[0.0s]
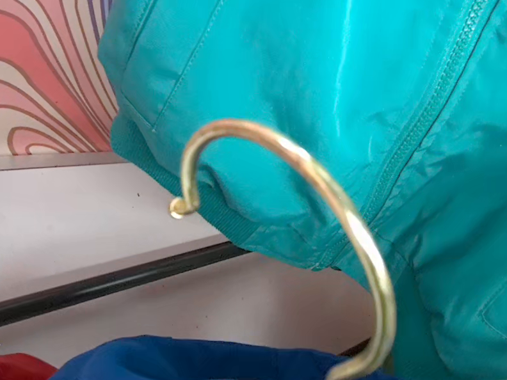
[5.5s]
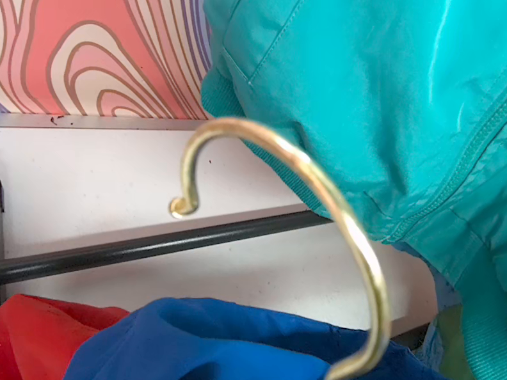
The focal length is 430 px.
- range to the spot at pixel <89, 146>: 52.1cm
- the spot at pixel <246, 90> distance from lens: 22.5cm
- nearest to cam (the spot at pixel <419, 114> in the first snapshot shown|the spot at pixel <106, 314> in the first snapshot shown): the spot at pixel <419, 114> in the first snapshot shown
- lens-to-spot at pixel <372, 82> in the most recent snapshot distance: 20.8cm
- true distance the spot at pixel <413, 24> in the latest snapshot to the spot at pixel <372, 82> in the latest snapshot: 3.4cm
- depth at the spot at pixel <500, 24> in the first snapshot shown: 19.7cm
